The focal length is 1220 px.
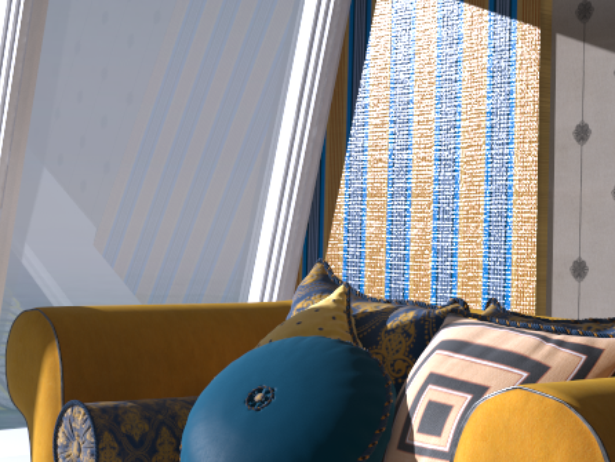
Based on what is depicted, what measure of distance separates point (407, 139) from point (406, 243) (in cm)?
41

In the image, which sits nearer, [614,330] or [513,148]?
[614,330]

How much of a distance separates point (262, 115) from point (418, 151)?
25.5 metres

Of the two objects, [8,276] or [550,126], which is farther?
[8,276]

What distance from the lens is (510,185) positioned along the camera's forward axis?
451cm

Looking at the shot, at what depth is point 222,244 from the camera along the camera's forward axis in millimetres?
30034

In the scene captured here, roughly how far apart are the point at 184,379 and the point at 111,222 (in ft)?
85.8

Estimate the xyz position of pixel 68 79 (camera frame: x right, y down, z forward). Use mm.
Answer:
(-5561, -3523, 28034)

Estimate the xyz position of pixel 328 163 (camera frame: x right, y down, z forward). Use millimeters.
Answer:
(90, -291, 5261)

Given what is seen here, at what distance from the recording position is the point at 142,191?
95.4ft

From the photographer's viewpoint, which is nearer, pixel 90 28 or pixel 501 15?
pixel 501 15

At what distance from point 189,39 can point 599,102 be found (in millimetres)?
25788

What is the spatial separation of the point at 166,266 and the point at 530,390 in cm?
2798

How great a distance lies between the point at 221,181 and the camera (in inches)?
1177

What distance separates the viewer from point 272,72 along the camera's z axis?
30279mm

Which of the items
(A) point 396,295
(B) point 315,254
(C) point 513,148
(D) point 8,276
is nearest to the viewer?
(C) point 513,148

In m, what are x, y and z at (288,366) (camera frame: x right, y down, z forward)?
(-0.04, 0.27, 2.48)

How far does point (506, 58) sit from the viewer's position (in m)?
4.54

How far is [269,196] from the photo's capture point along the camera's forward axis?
13980mm

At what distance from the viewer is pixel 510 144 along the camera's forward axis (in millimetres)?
4519

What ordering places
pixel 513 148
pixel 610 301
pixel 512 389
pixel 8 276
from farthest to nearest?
1. pixel 8 276
2. pixel 513 148
3. pixel 610 301
4. pixel 512 389

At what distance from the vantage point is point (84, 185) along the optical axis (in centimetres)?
2836

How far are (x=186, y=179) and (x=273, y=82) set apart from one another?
332cm
